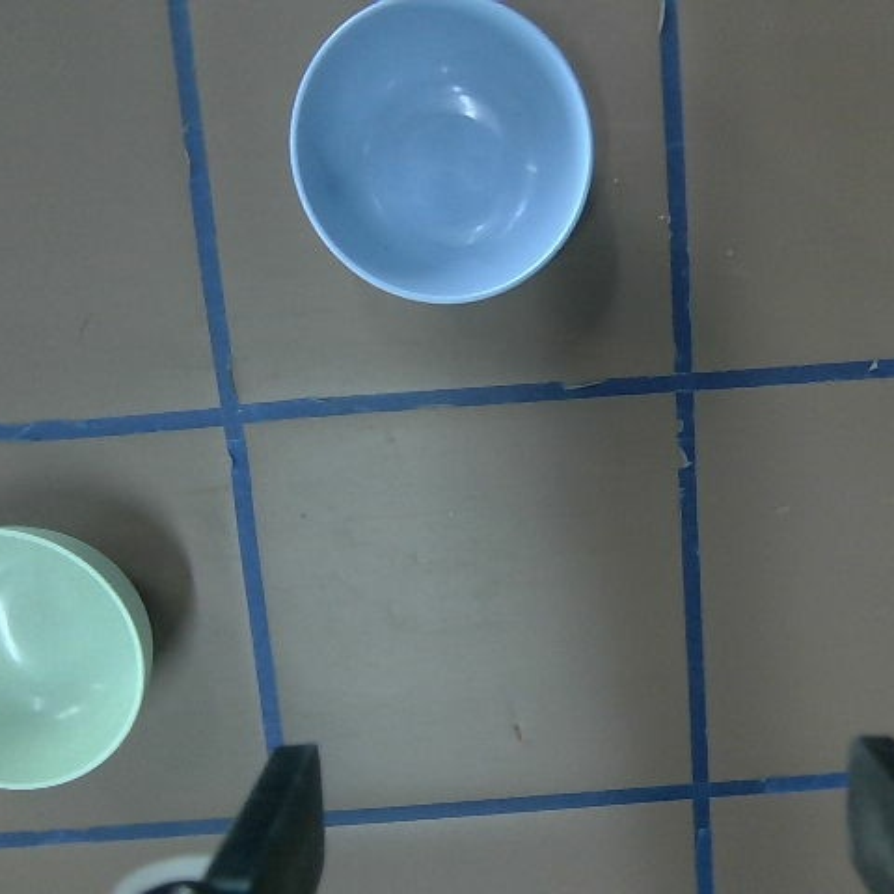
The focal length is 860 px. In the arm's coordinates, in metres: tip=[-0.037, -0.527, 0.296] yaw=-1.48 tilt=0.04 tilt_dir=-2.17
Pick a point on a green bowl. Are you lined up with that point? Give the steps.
Green bowl: at (28, 624)
Spot straight below the gripper: (521, 478)
Error right in the picture: about -0.268 m
Error up in the picture: about -0.073 m
Picture right, in the arm's axes = (cos(yaw), sin(yaw)) = (cos(-1.48), sin(-1.48)) = (0.091, -0.996)
Picture up, in the arm's axes = (-sin(yaw), cos(yaw)) = (0.996, 0.091)
Move = error right * picture right + error up * picture up = -0.268 * (0.091, -0.996) + (-0.073) * (0.996, 0.091) = (-0.097, 0.260) m
Target = tip + move = (-0.037, -0.527) + (-0.097, 0.260) = (-0.134, -0.267) m
Distance to move = sqrt((-0.097)^2 + 0.260^2) = 0.278 m
Lined up (within 0.02 m)? 0.278 >= 0.02, so no
